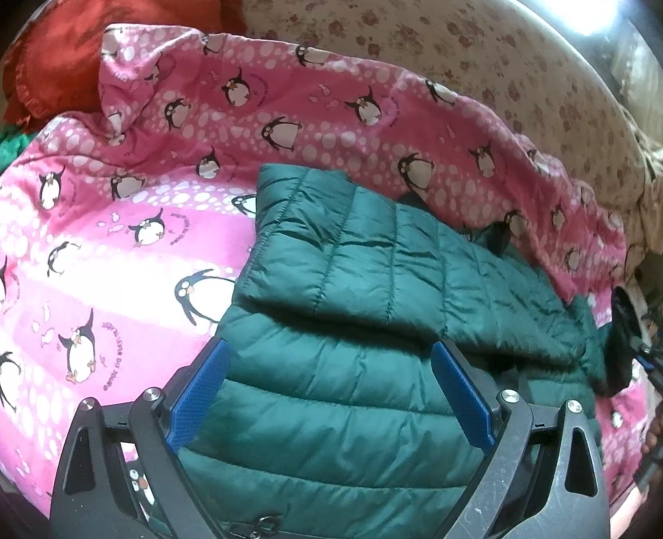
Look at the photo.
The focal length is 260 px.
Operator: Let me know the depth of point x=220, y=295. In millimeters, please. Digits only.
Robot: 182
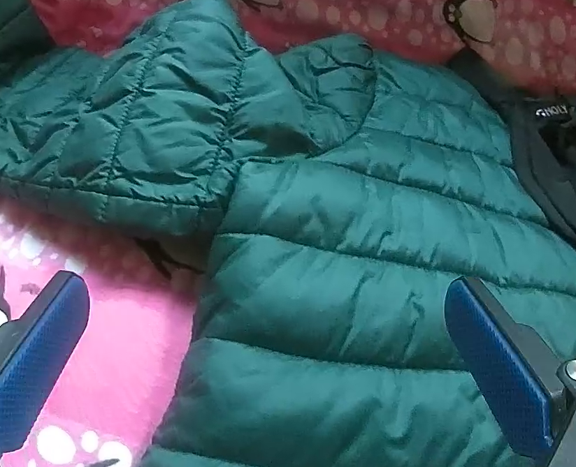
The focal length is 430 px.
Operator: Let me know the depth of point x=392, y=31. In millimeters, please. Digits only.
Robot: 334
